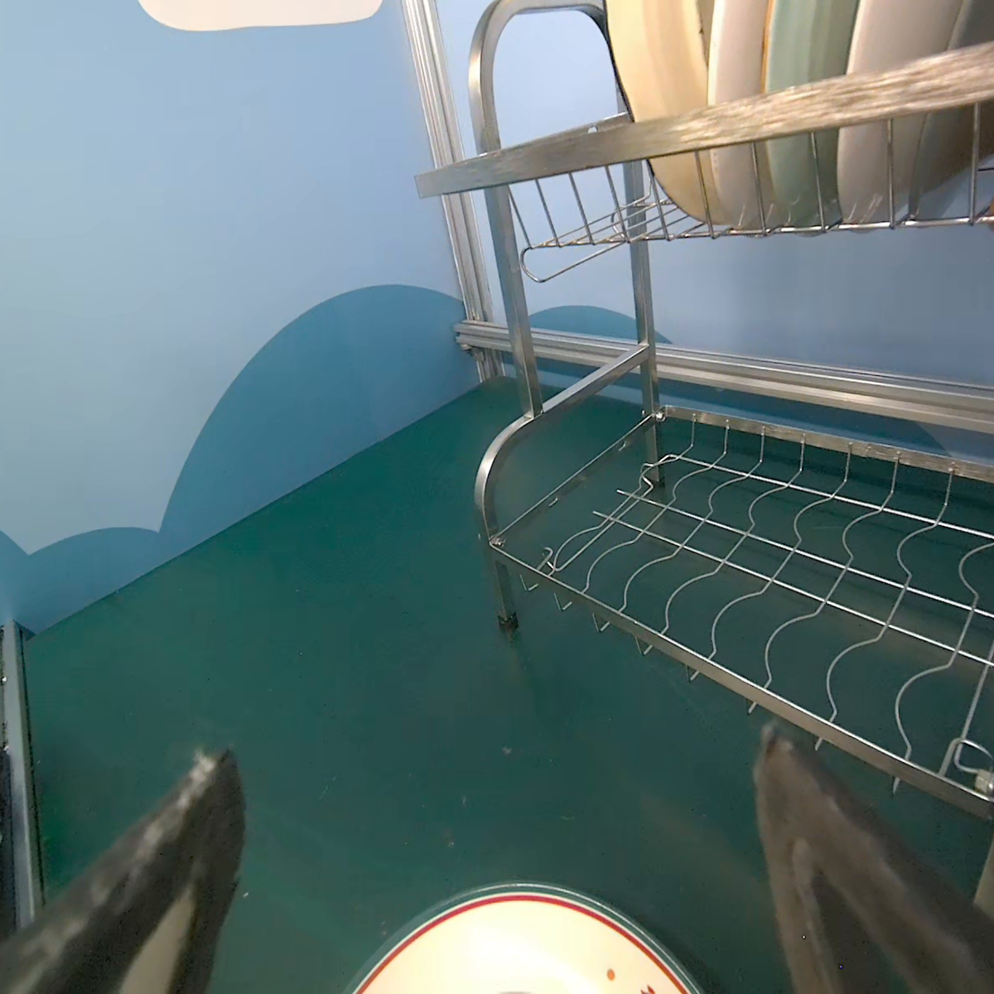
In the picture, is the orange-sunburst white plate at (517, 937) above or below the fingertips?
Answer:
In the picture, the orange-sunburst white plate at (517, 937) is below the fingertips.
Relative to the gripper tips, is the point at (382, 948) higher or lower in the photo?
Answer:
The point at (382, 948) is lower in the photo.
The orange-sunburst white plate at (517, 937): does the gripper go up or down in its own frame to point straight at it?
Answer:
Move down.
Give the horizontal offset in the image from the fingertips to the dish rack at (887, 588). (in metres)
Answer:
0.302m right, more or less.
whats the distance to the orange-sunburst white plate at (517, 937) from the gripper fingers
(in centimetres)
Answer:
That's about 26.0cm.
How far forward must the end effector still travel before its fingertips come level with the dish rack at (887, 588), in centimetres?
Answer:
About 27.6cm along the axis.
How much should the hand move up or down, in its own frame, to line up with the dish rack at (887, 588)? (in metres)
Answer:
Shift 0.176m down.
